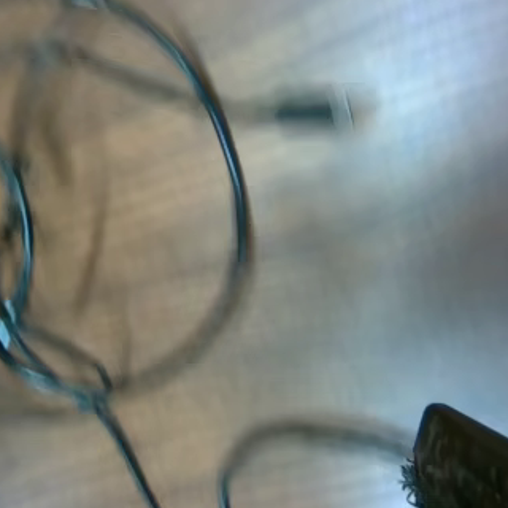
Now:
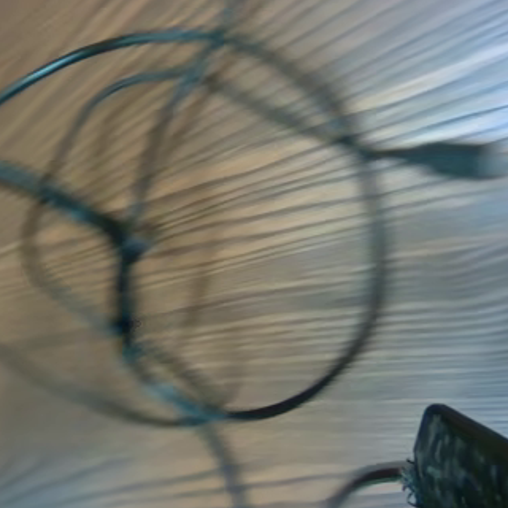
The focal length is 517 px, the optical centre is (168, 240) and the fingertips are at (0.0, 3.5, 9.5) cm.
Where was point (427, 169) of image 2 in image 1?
[286, 125]
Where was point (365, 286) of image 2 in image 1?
[233, 251]
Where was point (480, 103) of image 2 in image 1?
[344, 53]
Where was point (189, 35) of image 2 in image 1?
out of view
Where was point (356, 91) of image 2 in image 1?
[216, 49]
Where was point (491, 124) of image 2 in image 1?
[353, 72]
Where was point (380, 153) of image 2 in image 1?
[243, 111]
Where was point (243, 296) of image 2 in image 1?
[123, 274]
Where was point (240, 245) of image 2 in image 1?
[115, 222]
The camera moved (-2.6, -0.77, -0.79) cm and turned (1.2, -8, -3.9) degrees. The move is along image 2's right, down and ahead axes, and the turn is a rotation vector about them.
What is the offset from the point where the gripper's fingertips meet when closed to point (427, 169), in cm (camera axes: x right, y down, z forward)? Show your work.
Match in image 1: (286, 125)
Lens distortion: small
With the camera's turn undone = (286, 125) rotated by (-1.2, 8, 3.9) degrees = (372, 143)
Shift in x = 372 − 427 = -55 px
Pixels from centre = 372 − 168 = 204 px
Depth = (focal length × move right − pixels from centre × move ahead) ÷ shift = (517 × (-2.6) − 204 × (-0.79)) ÷ (-55) = (-1344.2 − (-161.16)) ÷ (-55) = -1183.04 ÷ (-55) = 21.5 cm
Right of the camera = (x − centre x) × depth ÷ focal length = (427 − 168) × 21.5 ÷ 517 = 10.8 cm
Down from the camera = (y − centre y) × depth ÷ focal length = (169 − 240) × 21.5 ÷ 517 = -3.0 cm
From the fingertips = (right, down, depth) − fingertips = (10.8, -3.0, 21.5) − (0.0, 3.5, 9.5) = (10.8, -6.5, 12.0) cm
Between the fingers? no
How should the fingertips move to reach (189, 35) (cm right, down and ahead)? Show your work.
Match in image 1: out of view, so can't triangulate
Depth ≈ 27.0 cm
Right of the camera = (x − centre x) × depth ÷ focal length = (189 − 168) × 27.0 ÷ 517 = 1.1 cm
Down from the camera = (y − centre y) × depth ÷ focal length = (35 − 240) × 27.0 ÷ 517 = -10.7 cm
From the fingertips = (right, down, depth) − fingertips = (1.1, -10.7, 27.0) − (0.0, 3.5, 9.5) = (1.1, -14.2, 17.5) cm
Between the fingers? no
